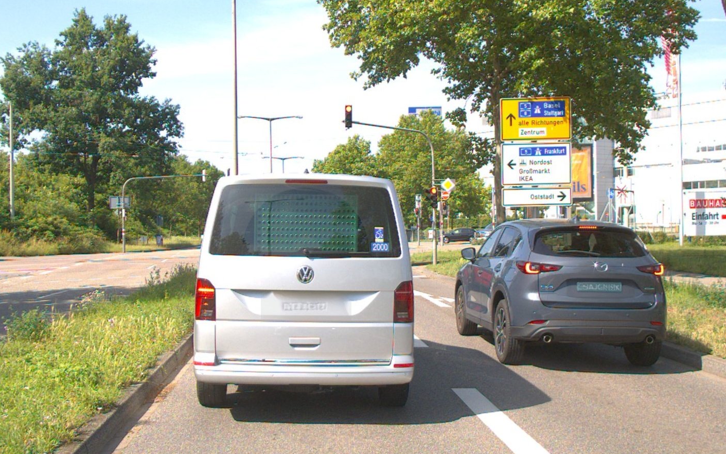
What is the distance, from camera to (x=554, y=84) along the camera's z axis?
2745 centimetres

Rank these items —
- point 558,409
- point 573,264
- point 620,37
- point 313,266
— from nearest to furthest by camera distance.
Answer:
point 313,266 < point 558,409 < point 573,264 < point 620,37

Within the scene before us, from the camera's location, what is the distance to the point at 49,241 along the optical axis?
5542cm

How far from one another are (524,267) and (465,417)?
292cm

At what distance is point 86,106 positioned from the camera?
7595 centimetres

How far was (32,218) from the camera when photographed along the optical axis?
56.4m

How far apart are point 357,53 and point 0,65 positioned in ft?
202

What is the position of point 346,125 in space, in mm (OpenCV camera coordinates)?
(-633, -3676, 31611)

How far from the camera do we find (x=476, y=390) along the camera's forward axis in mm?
8053

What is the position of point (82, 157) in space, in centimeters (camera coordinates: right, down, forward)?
(-2643, -621, 7712)

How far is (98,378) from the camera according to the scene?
680 cm

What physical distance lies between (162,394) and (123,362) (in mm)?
654

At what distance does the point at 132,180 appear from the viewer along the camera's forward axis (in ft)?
243

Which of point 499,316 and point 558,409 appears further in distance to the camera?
point 499,316

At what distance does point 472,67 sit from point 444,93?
158cm

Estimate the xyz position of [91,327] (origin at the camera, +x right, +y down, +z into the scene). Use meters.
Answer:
(-3.19, 1.12, 9.64)

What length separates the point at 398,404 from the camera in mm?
6888

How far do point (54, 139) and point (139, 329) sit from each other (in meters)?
68.0

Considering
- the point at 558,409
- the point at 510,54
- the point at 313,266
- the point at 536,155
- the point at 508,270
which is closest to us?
the point at 313,266

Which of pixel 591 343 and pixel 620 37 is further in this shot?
pixel 620 37

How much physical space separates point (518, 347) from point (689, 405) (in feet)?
7.10

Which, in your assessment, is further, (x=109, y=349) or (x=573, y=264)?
(x=573, y=264)

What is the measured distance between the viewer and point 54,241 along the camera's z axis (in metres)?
56.5
